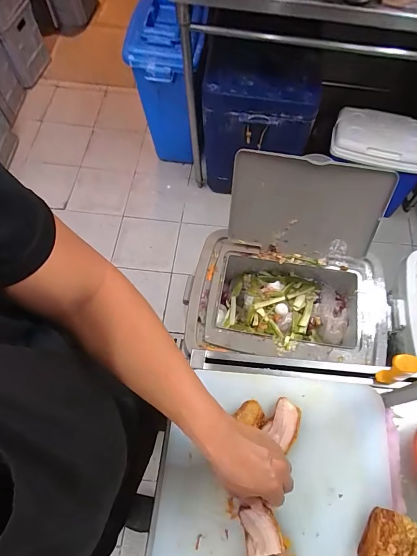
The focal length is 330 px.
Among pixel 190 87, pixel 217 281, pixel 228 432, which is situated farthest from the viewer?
pixel 190 87

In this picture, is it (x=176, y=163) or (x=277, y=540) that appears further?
(x=176, y=163)

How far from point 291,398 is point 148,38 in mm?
1580

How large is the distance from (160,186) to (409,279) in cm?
138.6

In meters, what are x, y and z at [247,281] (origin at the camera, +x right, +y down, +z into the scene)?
(0.119, 0.015, 0.996)

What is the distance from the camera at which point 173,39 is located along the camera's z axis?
4.708 feet

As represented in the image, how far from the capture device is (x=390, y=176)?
72.8 cm

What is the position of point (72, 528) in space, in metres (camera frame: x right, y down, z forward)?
(-0.110, 0.204, 0.256)

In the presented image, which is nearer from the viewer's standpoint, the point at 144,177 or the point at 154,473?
the point at 154,473

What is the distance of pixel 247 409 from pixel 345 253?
52.5 centimetres

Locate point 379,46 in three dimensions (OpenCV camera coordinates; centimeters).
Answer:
(59.5, -78.7, 121.2)

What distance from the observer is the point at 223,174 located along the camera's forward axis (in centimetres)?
173.0

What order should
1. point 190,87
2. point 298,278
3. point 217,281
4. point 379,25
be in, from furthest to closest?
point 190,87, point 379,25, point 298,278, point 217,281

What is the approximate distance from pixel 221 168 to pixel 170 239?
42.8cm

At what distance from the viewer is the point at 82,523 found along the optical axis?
268 mm

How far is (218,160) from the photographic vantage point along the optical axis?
1667 millimetres

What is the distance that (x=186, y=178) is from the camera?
1939 mm

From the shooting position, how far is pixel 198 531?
437 mm

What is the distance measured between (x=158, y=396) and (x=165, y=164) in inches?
71.60

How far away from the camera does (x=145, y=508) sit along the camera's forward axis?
1.11 m

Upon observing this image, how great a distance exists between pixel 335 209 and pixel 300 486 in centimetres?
59.2

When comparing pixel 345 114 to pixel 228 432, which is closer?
pixel 228 432

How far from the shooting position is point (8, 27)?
83.50 inches
